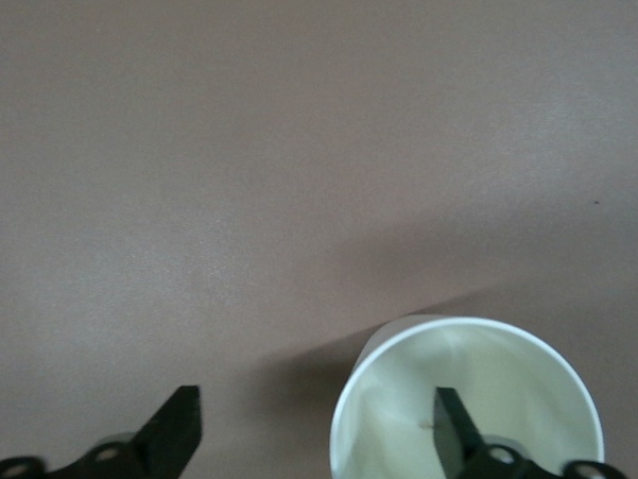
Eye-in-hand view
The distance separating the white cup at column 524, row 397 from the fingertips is 8 cm.
